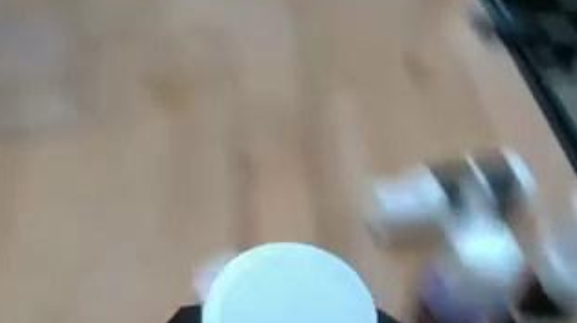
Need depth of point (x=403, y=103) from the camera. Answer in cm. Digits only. 46.8
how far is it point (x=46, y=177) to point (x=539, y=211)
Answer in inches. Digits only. 12.5
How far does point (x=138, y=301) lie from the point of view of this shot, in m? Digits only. 0.313
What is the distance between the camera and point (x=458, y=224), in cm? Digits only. 37.1
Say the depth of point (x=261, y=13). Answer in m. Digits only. 0.547
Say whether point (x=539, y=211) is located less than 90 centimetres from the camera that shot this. Yep.
